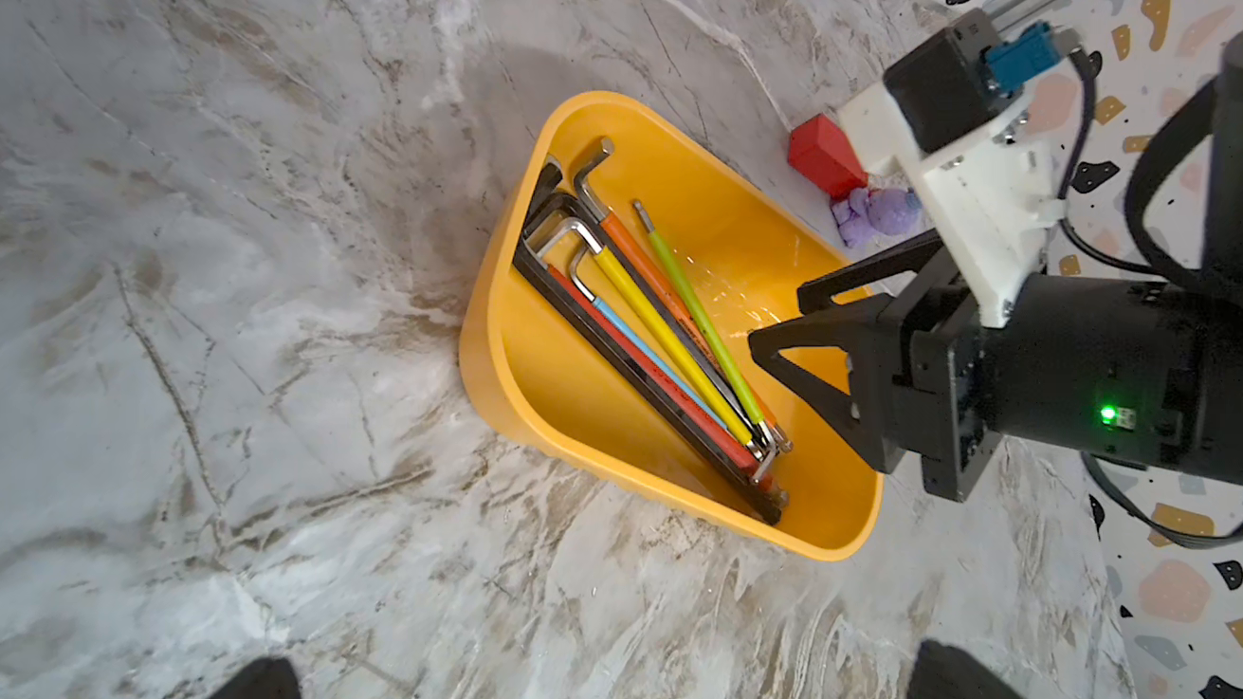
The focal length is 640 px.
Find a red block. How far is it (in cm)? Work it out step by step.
Location: (823, 159)
Opposite edges: (804, 123), (842, 196)
Apparent size = sqrt((842 - 804)^2 + (196 - 123)^2) = 82 px
Real size ≈ 5.9 cm
Distance from the camera = focal length * real size / apparent size = 640 * 5.9 / 82 = 46.0 cm
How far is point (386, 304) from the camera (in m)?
0.29
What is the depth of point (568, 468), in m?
0.32
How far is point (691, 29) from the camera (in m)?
0.44
